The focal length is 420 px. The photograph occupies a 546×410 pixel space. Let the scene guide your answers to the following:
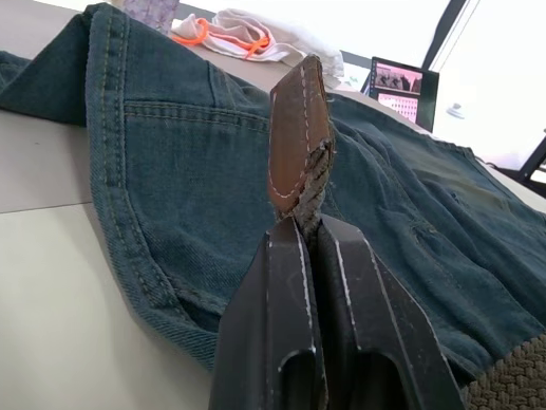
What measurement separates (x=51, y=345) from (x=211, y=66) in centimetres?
19.9

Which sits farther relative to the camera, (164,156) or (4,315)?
(164,156)

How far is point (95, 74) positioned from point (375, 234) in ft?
0.644

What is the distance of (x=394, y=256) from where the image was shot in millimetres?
267

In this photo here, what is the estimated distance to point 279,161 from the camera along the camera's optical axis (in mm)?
105

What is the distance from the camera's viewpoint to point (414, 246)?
28.1 centimetres

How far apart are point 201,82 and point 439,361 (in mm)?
240

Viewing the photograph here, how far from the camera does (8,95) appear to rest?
24.4 cm

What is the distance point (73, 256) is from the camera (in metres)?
0.172

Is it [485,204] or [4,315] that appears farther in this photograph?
[485,204]

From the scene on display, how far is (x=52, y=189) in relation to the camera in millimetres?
205

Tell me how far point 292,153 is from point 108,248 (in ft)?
0.378

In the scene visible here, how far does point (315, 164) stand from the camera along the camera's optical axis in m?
0.092

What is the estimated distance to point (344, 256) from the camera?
7.4 centimetres

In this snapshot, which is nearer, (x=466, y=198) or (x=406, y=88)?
(x=466, y=198)

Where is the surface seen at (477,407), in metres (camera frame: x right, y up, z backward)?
(0.071, -0.070, -0.143)

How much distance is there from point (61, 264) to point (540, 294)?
11.46 inches

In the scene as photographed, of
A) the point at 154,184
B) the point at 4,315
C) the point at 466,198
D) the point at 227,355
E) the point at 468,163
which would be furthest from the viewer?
the point at 468,163

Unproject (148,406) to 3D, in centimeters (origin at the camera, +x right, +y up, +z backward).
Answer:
(-3.9, -6.4, -13.1)

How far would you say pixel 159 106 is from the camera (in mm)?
240

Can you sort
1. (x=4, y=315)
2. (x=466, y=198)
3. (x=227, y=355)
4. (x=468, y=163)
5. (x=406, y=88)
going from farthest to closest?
(x=406, y=88), (x=468, y=163), (x=466, y=198), (x=4, y=315), (x=227, y=355)

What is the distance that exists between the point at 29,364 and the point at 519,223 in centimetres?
46.9

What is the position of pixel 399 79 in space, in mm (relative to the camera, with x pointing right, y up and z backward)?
(331, 326, -1083)
